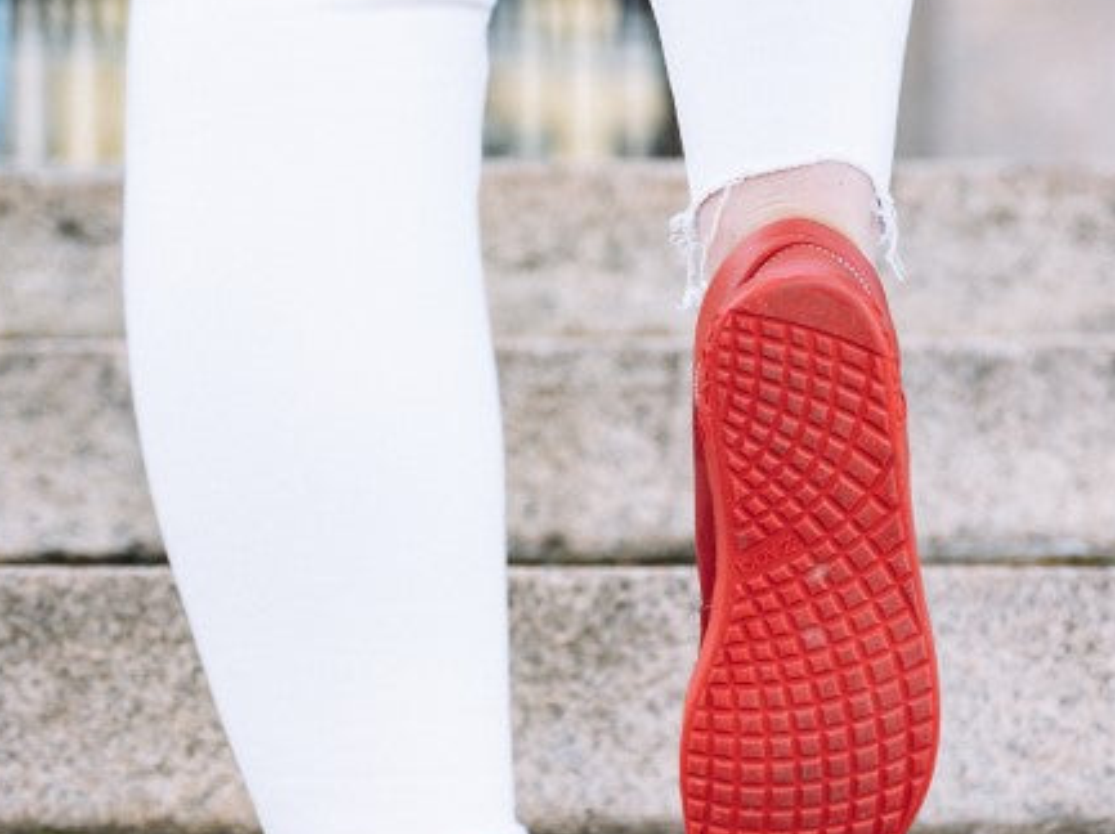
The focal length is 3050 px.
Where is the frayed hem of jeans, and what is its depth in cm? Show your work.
Location: (706, 225)
Opposite edges: (668, 240), (897, 227)
Size in pixels = √((897 − 668)² + (240 − 227)²) = 229 px
Real size ≈ 8.9 cm
Distance from the camera = focal length × real size ÷ size in pixels = 3050 × 8.9 ÷ 229 = 118.5 cm
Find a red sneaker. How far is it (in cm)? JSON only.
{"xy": [804, 577], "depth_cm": 111.1}
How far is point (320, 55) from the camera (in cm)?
98.3
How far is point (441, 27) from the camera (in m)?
1.004
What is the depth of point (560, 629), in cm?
151.8
